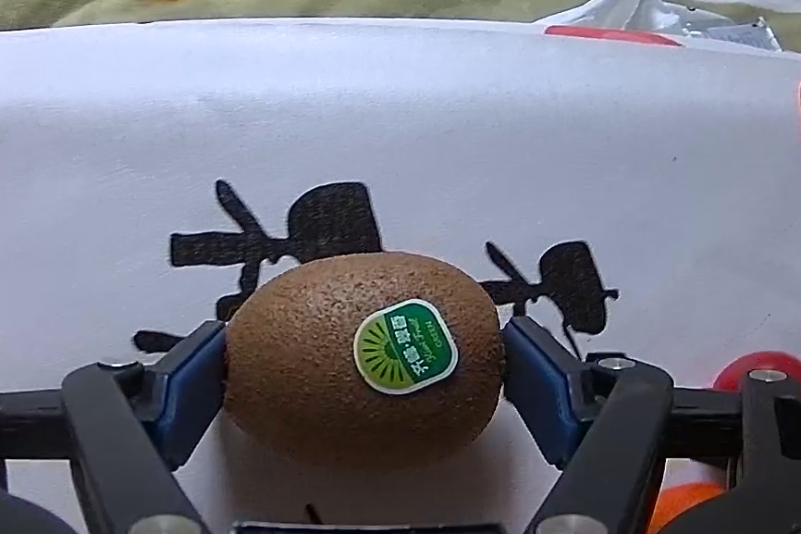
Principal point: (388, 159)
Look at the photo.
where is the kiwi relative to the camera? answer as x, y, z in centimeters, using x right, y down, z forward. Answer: -1.3, 3.1, 13.0
